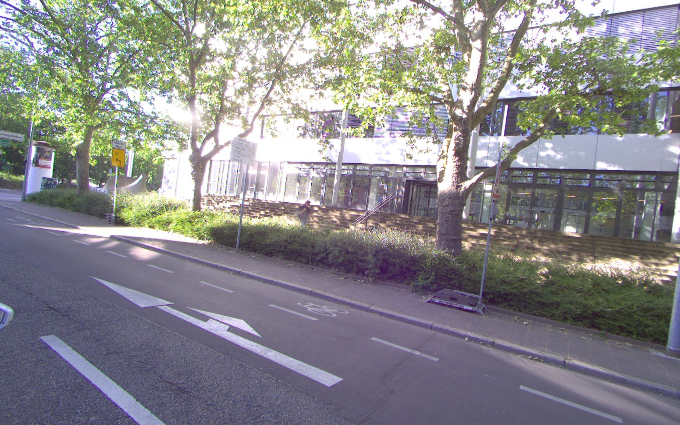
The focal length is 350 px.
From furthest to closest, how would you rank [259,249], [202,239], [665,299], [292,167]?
[292,167], [202,239], [259,249], [665,299]

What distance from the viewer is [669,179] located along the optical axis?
19.4m

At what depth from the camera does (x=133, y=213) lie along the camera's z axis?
48.4 ft

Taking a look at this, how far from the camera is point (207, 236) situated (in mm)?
12513

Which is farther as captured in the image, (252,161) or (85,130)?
(85,130)

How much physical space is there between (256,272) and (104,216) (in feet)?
40.0

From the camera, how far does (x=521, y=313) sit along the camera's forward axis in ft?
23.4

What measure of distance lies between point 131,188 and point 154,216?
4872 millimetres

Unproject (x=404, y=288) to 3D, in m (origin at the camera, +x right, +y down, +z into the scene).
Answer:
(1.52, 1.52, 8.38)

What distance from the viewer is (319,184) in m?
32.0

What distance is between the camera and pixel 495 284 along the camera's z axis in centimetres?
758

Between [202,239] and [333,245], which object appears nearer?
[333,245]

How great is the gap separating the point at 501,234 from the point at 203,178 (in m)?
12.6

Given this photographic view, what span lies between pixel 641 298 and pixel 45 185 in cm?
2988

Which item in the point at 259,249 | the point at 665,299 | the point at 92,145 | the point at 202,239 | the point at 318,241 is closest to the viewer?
the point at 665,299

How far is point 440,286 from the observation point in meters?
8.29

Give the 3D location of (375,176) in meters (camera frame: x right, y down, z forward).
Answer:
(2.29, -2.98, 23.67)

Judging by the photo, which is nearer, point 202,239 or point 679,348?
point 679,348

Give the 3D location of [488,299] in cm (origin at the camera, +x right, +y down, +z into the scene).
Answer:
(320, 162, 763)

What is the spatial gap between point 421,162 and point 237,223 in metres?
13.2

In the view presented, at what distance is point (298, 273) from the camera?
30.0 ft

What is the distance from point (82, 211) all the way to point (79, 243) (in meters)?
9.44

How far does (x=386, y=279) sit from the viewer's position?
8841mm
